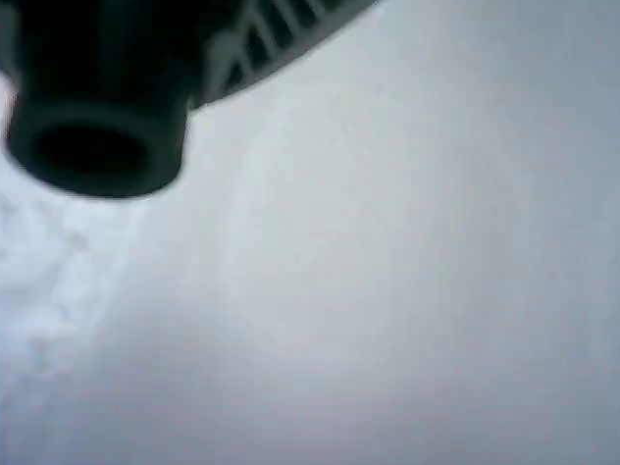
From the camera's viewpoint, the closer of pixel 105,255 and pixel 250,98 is pixel 250,98.
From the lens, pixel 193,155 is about 18.0 cm away.
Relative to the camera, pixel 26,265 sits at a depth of 20.1 cm.
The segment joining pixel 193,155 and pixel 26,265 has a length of 9.4 cm.
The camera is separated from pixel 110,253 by 19.8 cm.
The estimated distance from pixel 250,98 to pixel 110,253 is 9.3 cm.
